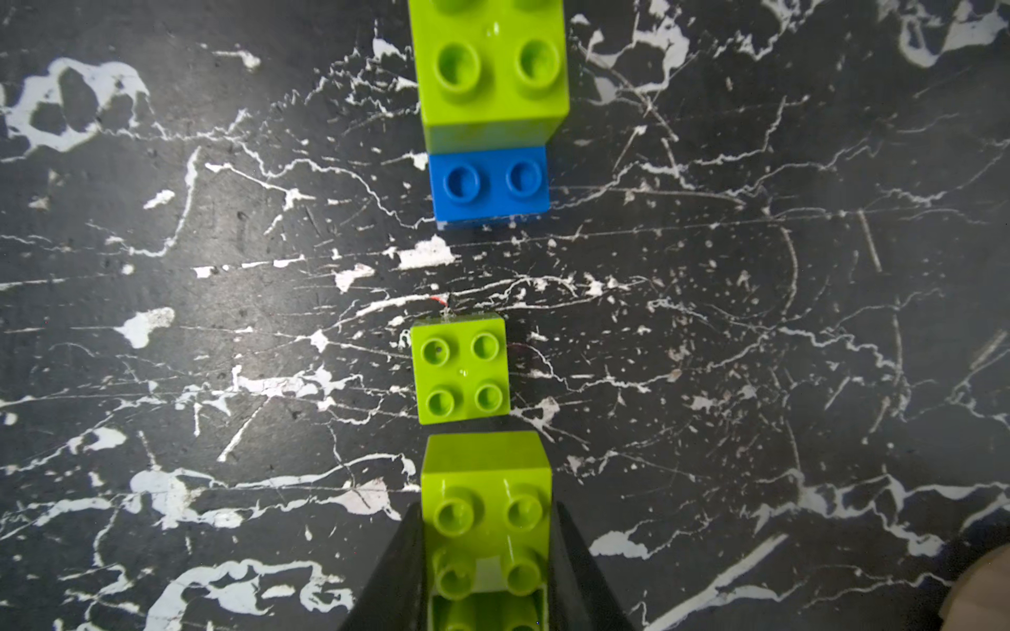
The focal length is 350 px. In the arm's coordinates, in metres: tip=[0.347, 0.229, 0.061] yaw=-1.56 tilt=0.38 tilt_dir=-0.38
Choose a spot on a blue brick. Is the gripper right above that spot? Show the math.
Blue brick: pixel (485, 185)
Spot straight below the gripper: (493, 521)
Error right in the image ≈ -0.001 m
Error up in the image ≈ 0.083 m
Image right, in the arm's axes = (cos(yaw), sin(yaw)) = (cos(-1.56), sin(-1.56)) = (0.011, -1.000)
Image up, in the arm's axes = (-sin(yaw), cos(yaw)) = (1.000, 0.011)
Move = error right * image right + error up * image up = -0.001 * (0.011, -1.000) + 0.083 * (1.000, 0.011) = (0.083, 0.002) m
Goal = tip + move = (0.347, 0.229) + (0.083, 0.002) = (0.430, 0.231) m
Length of the move = sqrt(0.083^2 + 0.002^2) = 0.083 m
Lined up (within 0.02 m)? 0.083 >= 0.02, so no
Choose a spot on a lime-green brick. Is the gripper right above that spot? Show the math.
Lime-green brick: pixel (489, 47)
Spot straight below the gripper: (493, 521)
Error right in the image ≈ -0.003 m
Error up in the image ≈ 0.104 m
Image right, in the arm's axes = (cos(yaw), sin(yaw)) = (cos(-1.56), sin(-1.56)) = (0.011, -1.000)
Image up, in the arm's axes = (-sin(yaw), cos(yaw)) = (1.000, 0.011)
Move = error right * image right + error up * image up = -0.003 * (0.011, -1.000) + 0.104 * (1.000, 0.011) = (0.104, 0.004) m
Goal = tip + move = (0.347, 0.229) + (0.104, 0.004) = (0.451, 0.233) m
Length of the move = sqrt(0.104^2 + 0.004^2) = 0.104 m
Lined up (within 0.02 m)? 0.104 >= 0.02, so no
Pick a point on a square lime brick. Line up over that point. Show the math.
Square lime brick: pixel (457, 349)
Spot straight below the gripper: (493, 521)
Error right in the image ≈ -0.008 m
Error up in the image ≈ 0.038 m
Image right, in the arm's axes = (cos(yaw), sin(yaw)) = (cos(-1.56), sin(-1.56)) = (0.011, -1.000)
Image up, in the arm's axes = (-sin(yaw), cos(yaw)) = (1.000, 0.011)
Move = error right * image right + error up * image up = -0.008 * (0.011, -1.000) + 0.038 * (1.000, 0.011) = (0.038, 0.008) m
Goal = tip + move = (0.347, 0.229) + (0.038, 0.008) = (0.385, 0.237) m
Length of the move = sqrt(0.038^2 + 0.008^2) = 0.039 m
Lined up already (within 0.02 m)? 0.039 >= 0.02, so no
